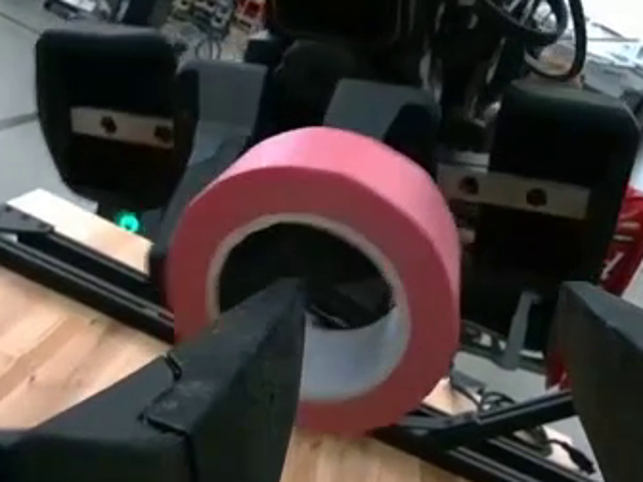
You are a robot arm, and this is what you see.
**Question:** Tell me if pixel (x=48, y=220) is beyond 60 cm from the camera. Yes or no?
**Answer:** Yes.

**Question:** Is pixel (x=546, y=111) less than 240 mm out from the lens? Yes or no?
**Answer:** Yes.

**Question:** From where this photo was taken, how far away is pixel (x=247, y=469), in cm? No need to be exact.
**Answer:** 8 cm.

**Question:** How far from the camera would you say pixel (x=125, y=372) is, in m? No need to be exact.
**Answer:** 0.62 m.

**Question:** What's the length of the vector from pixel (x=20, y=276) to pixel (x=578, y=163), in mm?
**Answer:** 649 mm.

